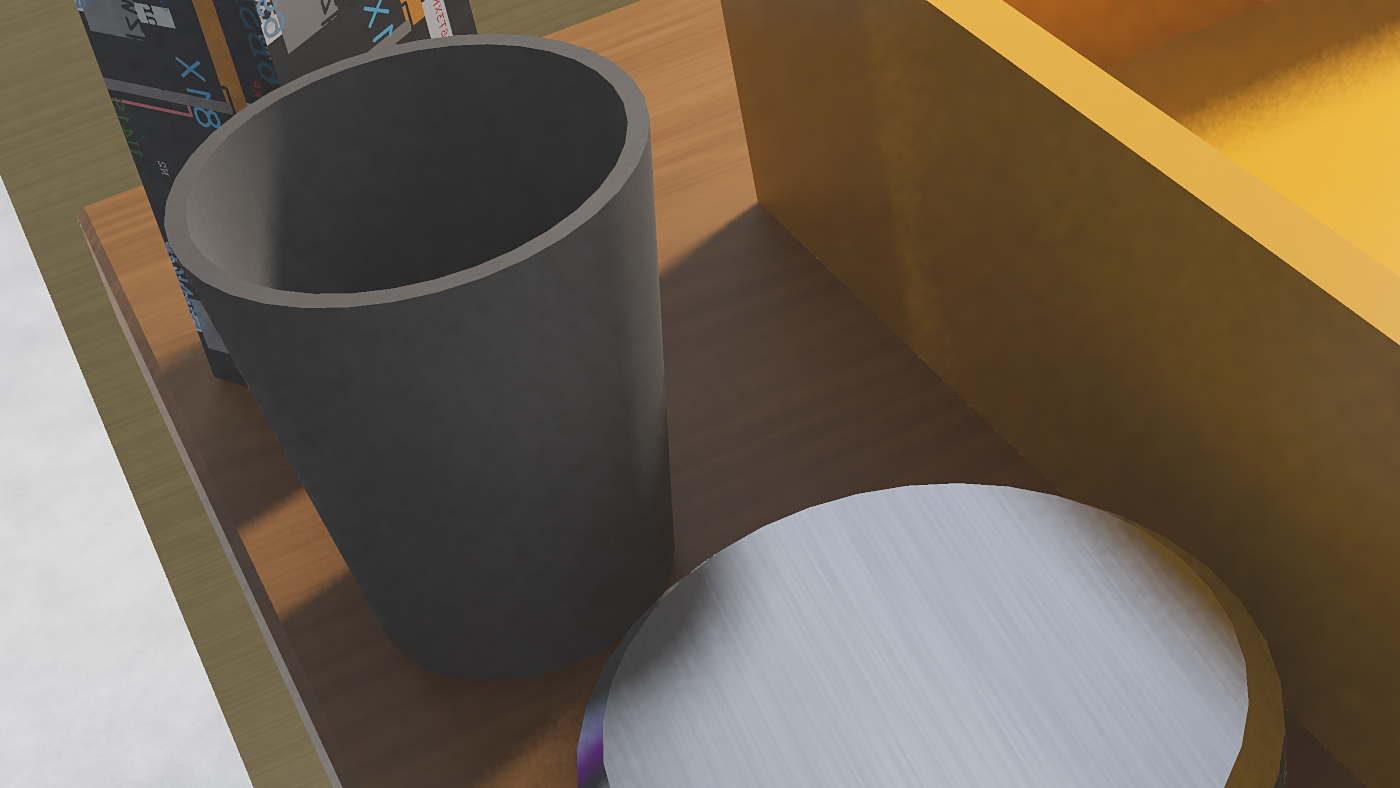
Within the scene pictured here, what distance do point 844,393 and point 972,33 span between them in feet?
0.270

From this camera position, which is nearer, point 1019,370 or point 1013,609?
point 1013,609

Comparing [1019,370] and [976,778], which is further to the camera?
[1019,370]

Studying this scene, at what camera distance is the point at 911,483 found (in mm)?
368

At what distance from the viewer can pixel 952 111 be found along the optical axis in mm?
341

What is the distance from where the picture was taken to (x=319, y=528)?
0.384 metres

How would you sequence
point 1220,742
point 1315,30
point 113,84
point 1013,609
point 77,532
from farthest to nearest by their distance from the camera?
1. point 77,532
2. point 1315,30
3. point 113,84
4. point 1013,609
5. point 1220,742

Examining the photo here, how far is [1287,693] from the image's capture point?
1.037ft

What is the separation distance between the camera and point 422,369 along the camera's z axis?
0.995 feet

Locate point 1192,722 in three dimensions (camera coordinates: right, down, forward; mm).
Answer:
(57, 38, 272)

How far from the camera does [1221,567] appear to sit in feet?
1.048

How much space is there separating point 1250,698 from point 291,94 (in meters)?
0.161

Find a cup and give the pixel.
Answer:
(468, 380)

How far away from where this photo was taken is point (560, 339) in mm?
309

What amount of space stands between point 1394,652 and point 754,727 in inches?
3.05

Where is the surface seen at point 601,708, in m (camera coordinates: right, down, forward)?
(-0.012, 0.039, 0.292)

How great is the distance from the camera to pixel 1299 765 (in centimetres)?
31.0

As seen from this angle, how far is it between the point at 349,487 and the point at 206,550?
1.746ft
